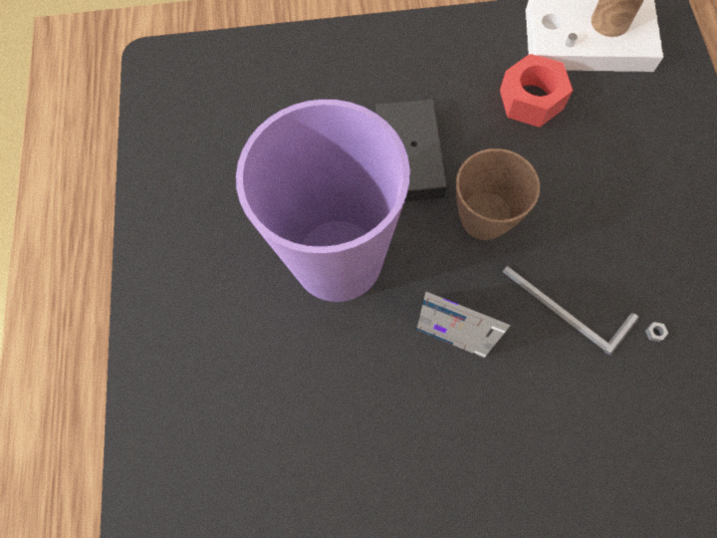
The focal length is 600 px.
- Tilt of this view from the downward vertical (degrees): 20
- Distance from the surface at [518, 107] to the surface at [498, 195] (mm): 64
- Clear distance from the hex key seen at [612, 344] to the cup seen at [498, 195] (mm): 19
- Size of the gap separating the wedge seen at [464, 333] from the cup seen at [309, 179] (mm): 30
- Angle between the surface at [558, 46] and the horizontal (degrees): 0
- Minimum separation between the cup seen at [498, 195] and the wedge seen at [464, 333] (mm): 44
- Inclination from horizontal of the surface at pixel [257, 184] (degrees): 84
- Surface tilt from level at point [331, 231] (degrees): 0
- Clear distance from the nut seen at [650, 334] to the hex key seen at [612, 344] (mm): 7
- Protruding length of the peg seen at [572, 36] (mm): 7
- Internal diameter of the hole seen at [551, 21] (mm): 14
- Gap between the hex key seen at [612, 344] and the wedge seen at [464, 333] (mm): 26
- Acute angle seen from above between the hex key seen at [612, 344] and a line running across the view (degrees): 42
